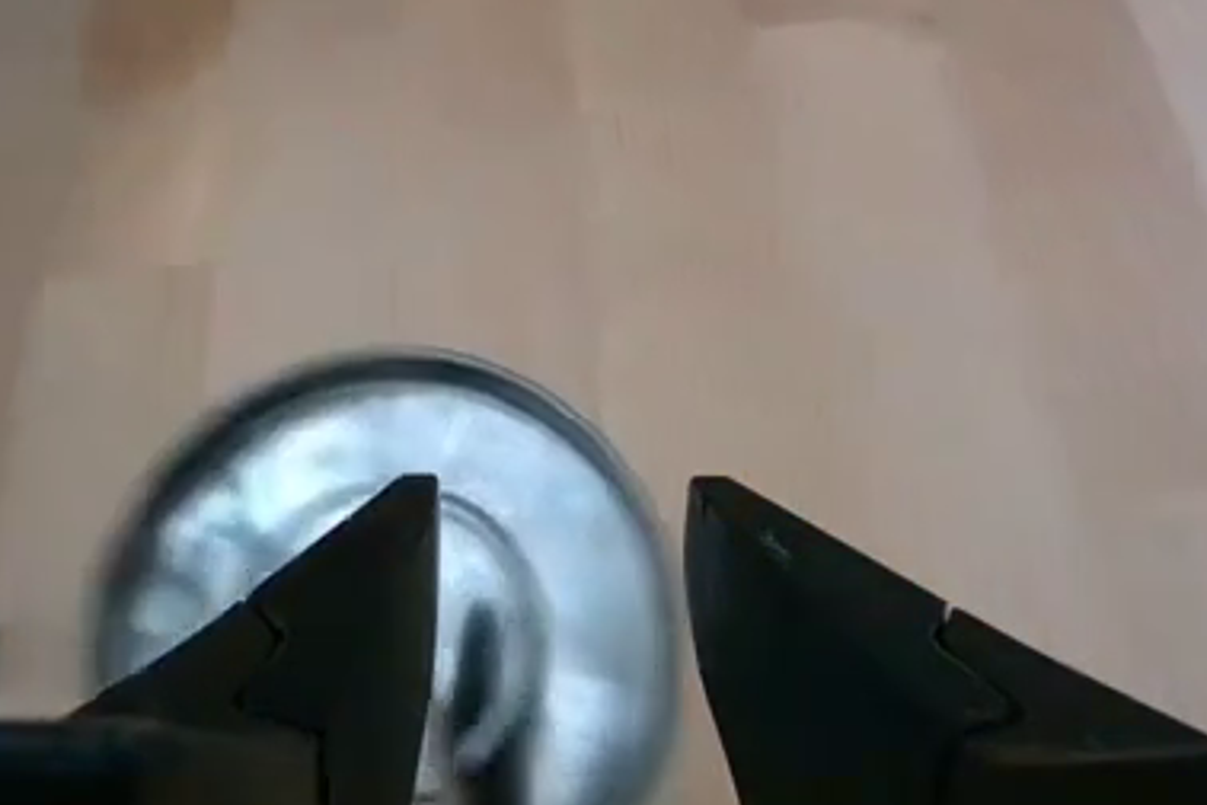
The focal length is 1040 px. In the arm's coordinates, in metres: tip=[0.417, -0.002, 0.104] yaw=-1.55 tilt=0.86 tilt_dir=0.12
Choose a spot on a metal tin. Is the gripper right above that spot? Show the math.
Metal tin: pixel (365, 420)
Going straight down, the gripper lands at: (566, 582)
Gap right in the image ≈ -0.027 m
Gap up in the image ≈ 0.024 m
Image right, in the arm's axes = (cos(yaw), sin(yaw)) = (cos(-1.55), sin(-1.55)) = (0.021, -1.000)
Image up, in the arm's axes = (-sin(yaw), cos(yaw)) = (1.000, 0.021)
Move = gap right × image right + gap up × image up = -0.027 × (0.021, -1.000) + 0.024 × (1.000, 0.021) = (0.023, 0.028) m
Goal = tip + move = (0.417, -0.002) + (0.023, 0.028) = (0.440, 0.026) m
Length of the move = √(0.023² + 0.028²) = 0.036 m
Lined up (within 0.02 m)? 0.036 ≥ 0.02, so no
